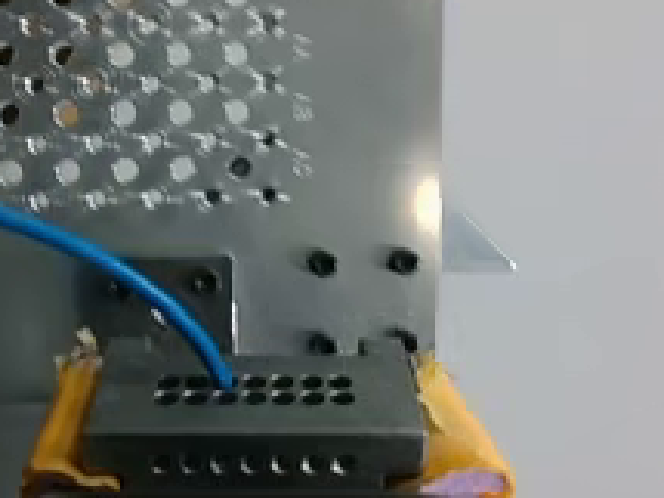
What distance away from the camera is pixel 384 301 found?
340mm

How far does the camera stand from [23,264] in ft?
1.04

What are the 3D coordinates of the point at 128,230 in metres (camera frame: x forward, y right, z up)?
(0.322, -0.072, 0.007)

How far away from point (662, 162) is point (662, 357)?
0.08 m

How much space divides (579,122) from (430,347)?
104 mm

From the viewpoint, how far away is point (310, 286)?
1.100 feet

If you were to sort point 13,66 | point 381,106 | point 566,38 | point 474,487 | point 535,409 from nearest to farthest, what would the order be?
point 474,487
point 13,66
point 381,106
point 566,38
point 535,409

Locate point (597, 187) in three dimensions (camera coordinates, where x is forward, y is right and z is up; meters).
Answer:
(0.370, 0.101, 0.024)

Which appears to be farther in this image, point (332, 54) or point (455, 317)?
point (455, 317)

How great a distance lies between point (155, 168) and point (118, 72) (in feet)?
0.12

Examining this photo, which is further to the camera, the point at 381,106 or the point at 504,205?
the point at 504,205

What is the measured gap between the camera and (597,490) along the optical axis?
40.0 cm

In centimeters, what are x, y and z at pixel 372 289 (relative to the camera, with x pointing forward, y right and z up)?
(33.9, 1.4, -1.5)

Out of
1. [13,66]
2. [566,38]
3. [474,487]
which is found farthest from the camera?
[566,38]

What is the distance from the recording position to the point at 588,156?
0.37 metres

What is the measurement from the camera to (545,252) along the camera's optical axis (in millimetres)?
370

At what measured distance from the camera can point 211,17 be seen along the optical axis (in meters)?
0.32

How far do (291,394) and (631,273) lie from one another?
11.36 inches

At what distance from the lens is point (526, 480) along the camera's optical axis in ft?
1.30

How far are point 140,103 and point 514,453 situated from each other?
0.21m

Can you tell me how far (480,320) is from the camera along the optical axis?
1.212ft

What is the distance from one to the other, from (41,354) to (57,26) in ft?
0.37

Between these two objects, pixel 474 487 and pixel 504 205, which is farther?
pixel 504 205
